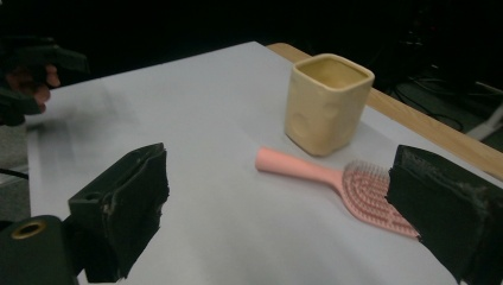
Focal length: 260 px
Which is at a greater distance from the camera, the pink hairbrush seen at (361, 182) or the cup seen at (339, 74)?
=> cup
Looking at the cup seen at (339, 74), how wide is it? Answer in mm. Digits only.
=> 99
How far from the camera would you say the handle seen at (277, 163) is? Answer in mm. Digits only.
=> 314
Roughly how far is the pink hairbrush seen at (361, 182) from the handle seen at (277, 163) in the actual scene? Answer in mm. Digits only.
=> 99
